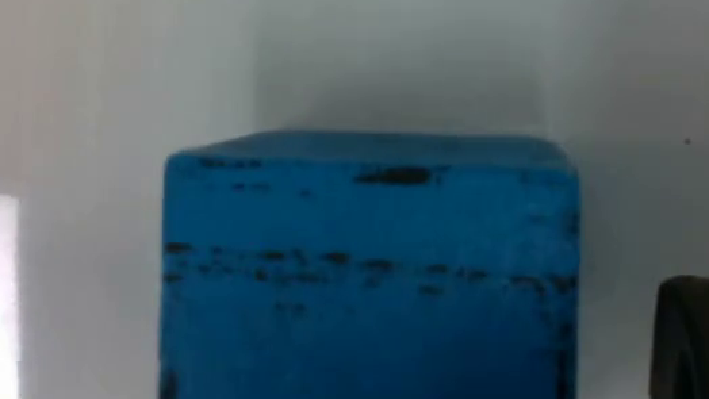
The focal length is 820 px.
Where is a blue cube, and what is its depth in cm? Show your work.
Location: (353, 273)
Opposite edges: (163, 273), (577, 273)
Size in the image = 577 - 163 = 414 px
Actual size ≈ 5.0 cm
Distance = focal length × actual size / size in the image = 820 × 5.0 / 414 = 9.9 cm
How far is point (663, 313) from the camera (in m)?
0.12
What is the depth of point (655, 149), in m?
0.14
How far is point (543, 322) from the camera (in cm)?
9.6
